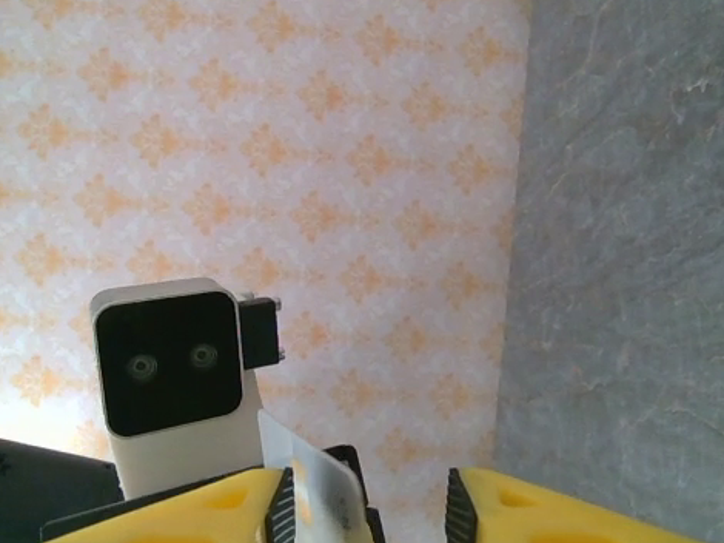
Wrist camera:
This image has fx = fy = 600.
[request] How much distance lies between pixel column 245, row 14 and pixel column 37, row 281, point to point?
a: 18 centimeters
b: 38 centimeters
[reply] b
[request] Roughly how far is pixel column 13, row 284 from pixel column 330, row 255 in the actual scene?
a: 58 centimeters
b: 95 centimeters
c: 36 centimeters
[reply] c
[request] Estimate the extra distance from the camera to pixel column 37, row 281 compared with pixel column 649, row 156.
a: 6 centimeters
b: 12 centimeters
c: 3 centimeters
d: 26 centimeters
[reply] d
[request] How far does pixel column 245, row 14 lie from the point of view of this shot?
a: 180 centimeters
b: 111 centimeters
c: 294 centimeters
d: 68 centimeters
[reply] d
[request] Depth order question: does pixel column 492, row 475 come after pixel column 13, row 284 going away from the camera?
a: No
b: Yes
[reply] a
